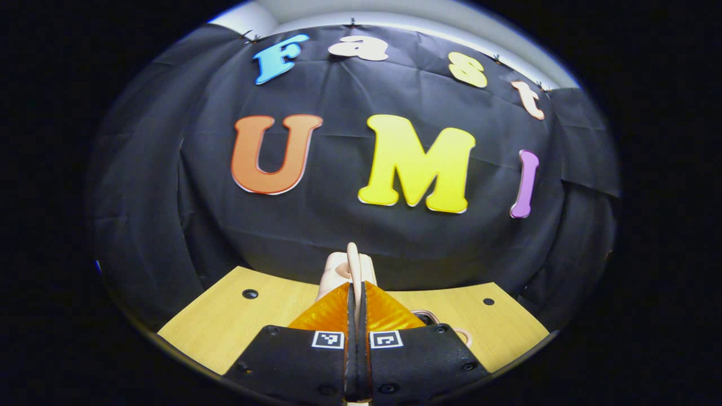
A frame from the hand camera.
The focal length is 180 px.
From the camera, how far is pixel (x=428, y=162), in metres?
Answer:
0.456
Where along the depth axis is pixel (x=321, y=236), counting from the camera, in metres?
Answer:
0.490
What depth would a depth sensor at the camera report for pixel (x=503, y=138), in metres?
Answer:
0.448
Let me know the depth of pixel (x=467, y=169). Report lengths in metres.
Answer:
0.458
